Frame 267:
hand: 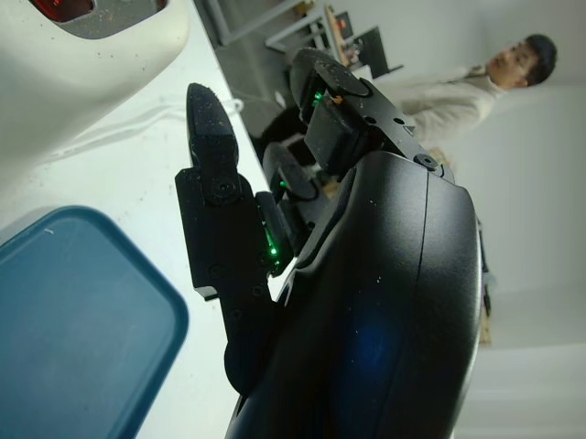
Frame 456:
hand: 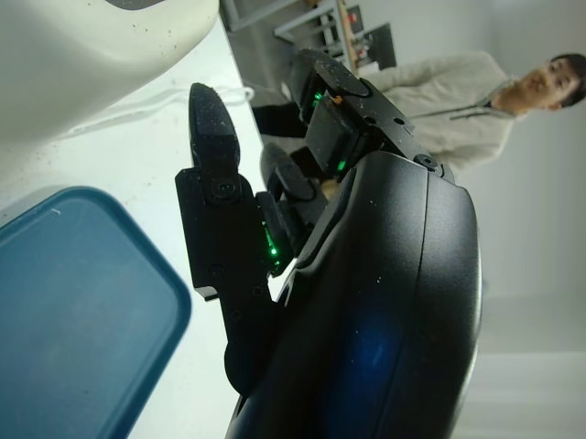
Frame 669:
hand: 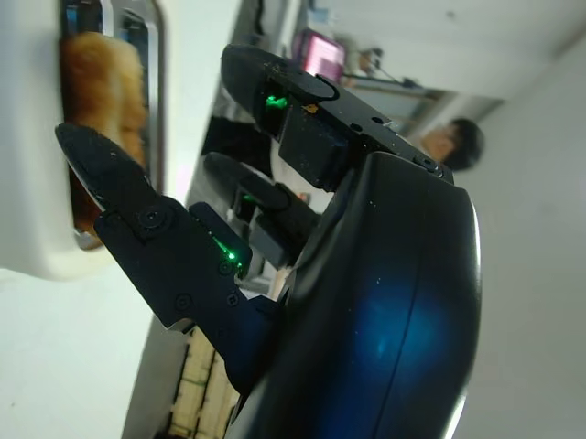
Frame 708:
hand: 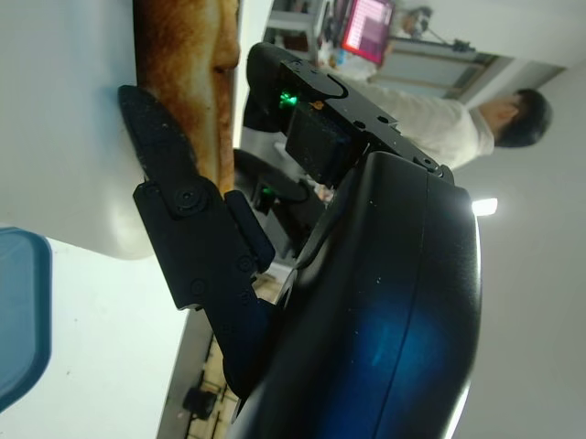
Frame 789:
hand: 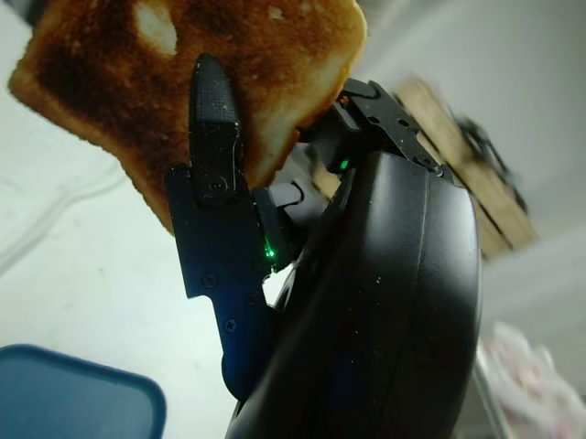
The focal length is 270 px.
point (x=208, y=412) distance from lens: 0.30 meters
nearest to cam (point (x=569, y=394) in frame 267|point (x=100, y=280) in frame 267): point (x=100, y=280) in frame 267
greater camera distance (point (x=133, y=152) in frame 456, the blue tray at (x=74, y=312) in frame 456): point (x=133, y=152) in frame 456
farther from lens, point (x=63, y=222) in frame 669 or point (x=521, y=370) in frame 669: point (x=521, y=370) in frame 669
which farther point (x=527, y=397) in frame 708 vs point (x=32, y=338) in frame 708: point (x=527, y=397) in frame 708
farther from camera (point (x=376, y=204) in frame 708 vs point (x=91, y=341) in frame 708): point (x=91, y=341) in frame 708
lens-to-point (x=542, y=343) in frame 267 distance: 3.10 meters
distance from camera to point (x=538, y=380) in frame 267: 3.11 meters
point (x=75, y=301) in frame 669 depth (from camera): 0.36 meters
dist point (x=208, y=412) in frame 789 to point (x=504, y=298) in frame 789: 4.15 meters
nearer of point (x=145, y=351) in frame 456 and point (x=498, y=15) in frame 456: point (x=145, y=351) in frame 456
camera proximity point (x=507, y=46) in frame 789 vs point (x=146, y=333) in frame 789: point (x=146, y=333) in frame 789
